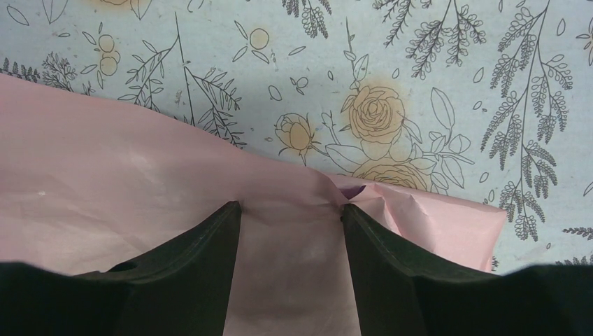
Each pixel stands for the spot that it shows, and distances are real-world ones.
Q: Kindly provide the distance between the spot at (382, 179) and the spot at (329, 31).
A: 3 in
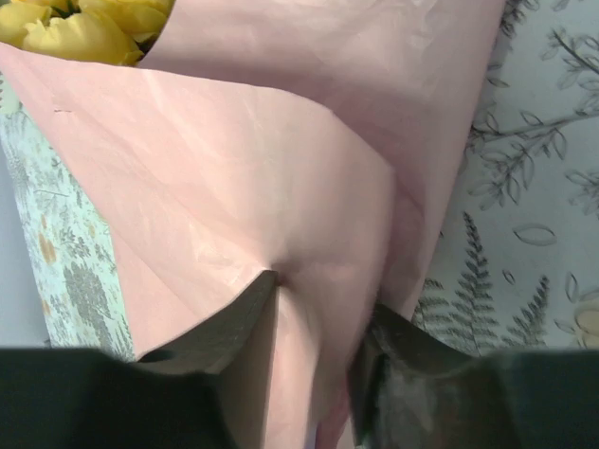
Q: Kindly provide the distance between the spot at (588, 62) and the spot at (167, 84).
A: 5 in
